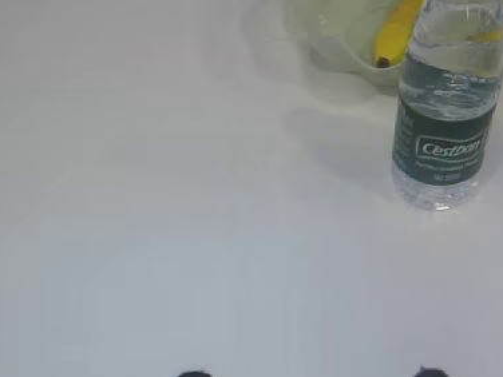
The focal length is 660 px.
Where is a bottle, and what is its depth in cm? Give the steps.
Location: (455, 60)
Endpoints: (404, 63), (499, 86)
Size in the image = sqrt((499 - 404)^2 + (86 - 63)^2) = 98 px
Actual size: about 5.5 cm
Depth = focal length * actual size / size in the image = 660 * 5.5 / 98 = 37.0 cm
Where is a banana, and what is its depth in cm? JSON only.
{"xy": [393, 36], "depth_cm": 50.4}
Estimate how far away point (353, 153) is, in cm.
48.3
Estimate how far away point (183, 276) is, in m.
0.421
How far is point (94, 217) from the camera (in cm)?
45.6
